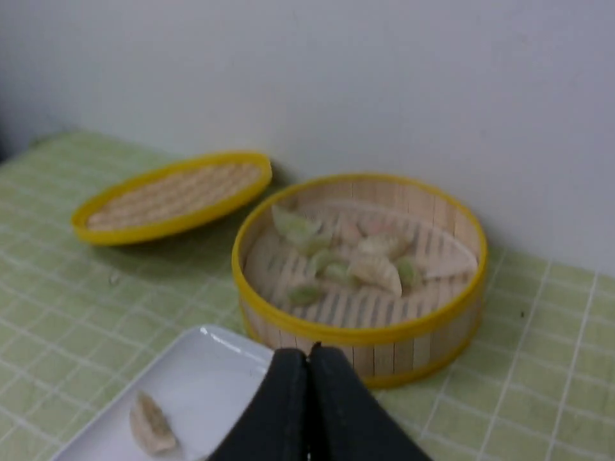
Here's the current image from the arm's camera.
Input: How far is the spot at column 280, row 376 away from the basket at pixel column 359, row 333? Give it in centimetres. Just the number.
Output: 40.6
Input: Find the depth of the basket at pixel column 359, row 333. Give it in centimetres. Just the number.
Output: 49.8
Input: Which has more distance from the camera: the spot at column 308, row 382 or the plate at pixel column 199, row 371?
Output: plate at pixel column 199, row 371
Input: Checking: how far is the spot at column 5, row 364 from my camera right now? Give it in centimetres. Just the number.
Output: 60.8
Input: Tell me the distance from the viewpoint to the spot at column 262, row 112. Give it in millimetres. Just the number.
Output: 770
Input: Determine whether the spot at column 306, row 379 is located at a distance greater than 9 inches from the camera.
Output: no
